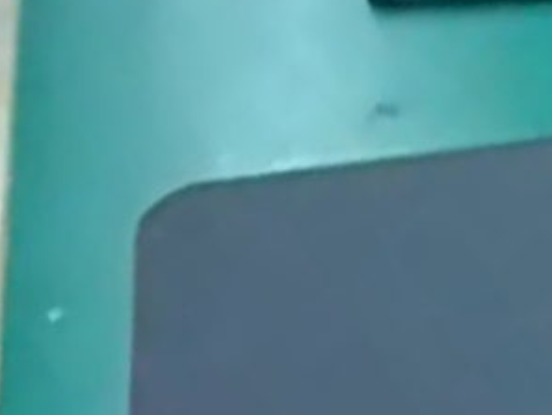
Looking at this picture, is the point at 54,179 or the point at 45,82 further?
the point at 45,82

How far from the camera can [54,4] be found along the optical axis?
702 mm

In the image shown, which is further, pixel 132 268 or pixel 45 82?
pixel 45 82

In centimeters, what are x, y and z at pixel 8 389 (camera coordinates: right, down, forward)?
(-8.9, 6.1, 50.6)

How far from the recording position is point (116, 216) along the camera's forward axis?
552mm

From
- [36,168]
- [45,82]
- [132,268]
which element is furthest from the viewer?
[45,82]

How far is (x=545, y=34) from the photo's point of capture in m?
0.636

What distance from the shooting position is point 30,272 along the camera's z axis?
52.4 centimetres

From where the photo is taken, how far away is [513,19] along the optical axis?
0.638 meters

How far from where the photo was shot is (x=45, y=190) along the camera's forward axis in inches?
22.05

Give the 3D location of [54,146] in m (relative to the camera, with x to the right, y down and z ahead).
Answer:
(-0.086, -0.024, 0.588)

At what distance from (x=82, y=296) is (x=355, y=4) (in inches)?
8.66

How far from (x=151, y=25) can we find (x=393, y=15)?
108 millimetres

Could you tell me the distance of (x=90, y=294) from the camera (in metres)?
0.515

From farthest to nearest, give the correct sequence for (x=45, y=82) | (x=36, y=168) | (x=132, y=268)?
(x=45, y=82) > (x=36, y=168) > (x=132, y=268)

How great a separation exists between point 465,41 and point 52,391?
252 millimetres

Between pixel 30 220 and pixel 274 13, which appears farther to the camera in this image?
pixel 274 13

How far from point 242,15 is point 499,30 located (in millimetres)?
115

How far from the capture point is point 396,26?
25.81 inches

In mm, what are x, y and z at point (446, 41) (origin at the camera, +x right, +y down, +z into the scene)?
(77, -75, 648)

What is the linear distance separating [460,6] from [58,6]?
19.1cm

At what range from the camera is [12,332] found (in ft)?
1.711

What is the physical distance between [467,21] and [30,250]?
229 millimetres
